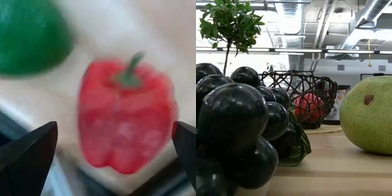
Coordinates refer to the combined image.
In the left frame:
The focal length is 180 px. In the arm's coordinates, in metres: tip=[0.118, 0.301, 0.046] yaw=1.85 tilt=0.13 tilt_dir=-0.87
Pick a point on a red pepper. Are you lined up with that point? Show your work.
Red pepper: pixel (125, 121)
Spot straight below the gripper: (116, 129)
Gap right in the picture ≈ 0.005 m
Gap up in the picture ≈ 0.006 m
Picture right, in the arm's axes = (cos(yaw), sin(yaw)) = (cos(1.85), sin(1.85)) = (-0.276, 0.961)
Picture up, in the arm's axes = (-sin(yaw), cos(yaw)) = (-0.961, -0.276)
Move = gap right × picture right + gap up × picture up = 0.005 × (-0.276, 0.961) + 0.006 × (-0.961, -0.276) = (-0.007, 0.003) m
New position = tip + move = (0.118, 0.301) + (-0.007, 0.003) = (0.111, 0.304) m
Distance to move = √((-0.007)² + 0.003²) = 0.008 m
Lined up (within 0.02 m)? 0.008 < 0.02, so yes
